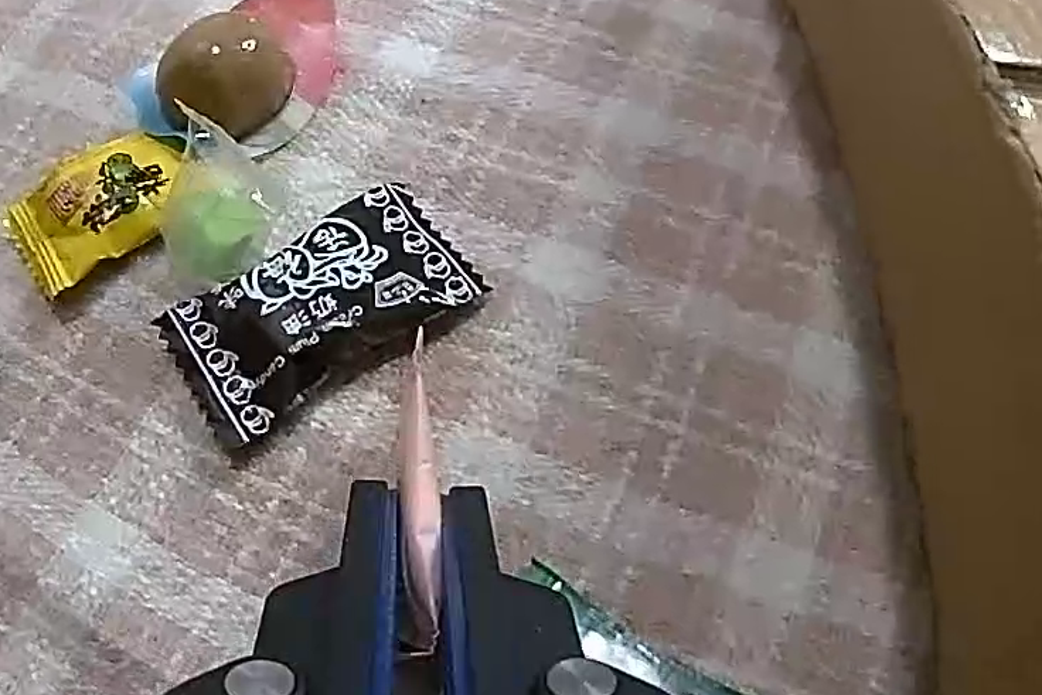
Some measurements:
**Question:** If I nudge the thin pink packet seen at x=418, y=472 closer to the yellow packet seen at x=96, y=204, which way does it travel in the photo, left or right?
**Answer:** Left

**Question:** Would a block dropped immediately to the image-right of the black packet seen at x=340, y=299 crowd the space between the black packet seen at x=340, y=299 and the yellow packet seen at x=96, y=204?
**Answer:** No

**Question:** Which of the thin pink packet seen at x=418, y=472 or the black packet seen at x=340, y=299 would a wiper moving upward from the image's bottom border reach sooner?
**Answer:** The thin pink packet

**Question:** With y pointing up, when moving the mouse from the black packet seen at x=340, y=299 to the thin pink packet seen at x=418, y=472, is the vertical offset negative or positive?
**Answer:** Negative

